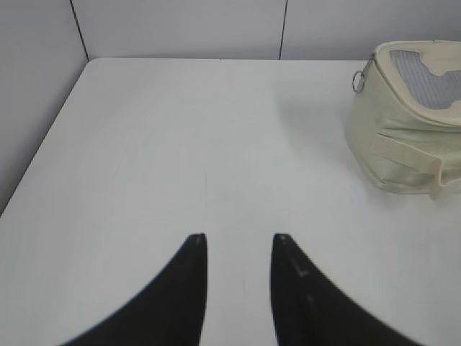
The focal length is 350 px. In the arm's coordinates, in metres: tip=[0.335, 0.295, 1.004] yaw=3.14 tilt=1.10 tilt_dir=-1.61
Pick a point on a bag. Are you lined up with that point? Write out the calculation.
Bag: pixel (404, 130)
Spot straight below the gripper: below the picture
Offset right in the picture: about 0.200 m
Offset up in the picture: about 0.239 m
Picture right, in the arm's axes = (cos(yaw), sin(yaw)) = (cos(3.14), sin(3.14)) = (-1.000, 0.002)
Picture up, in the arm's axes = (-sin(yaw), cos(yaw)) = (-0.002, -1.000)
Move = offset right * picture right + offset up * picture up = 0.200 * (-1.000, 0.002) + 0.239 * (-0.002, -1.000) = (-0.200, -0.239) m
Goal = tip + move = (0.335, 0.295) + (-0.200, -0.239) = (0.135, 0.056) m
Distance to move = sqrt((-0.200)^2 + (-0.239)^2) = 0.312 m
Lined up (within 0.02 m)? 0.312 >= 0.02, so no
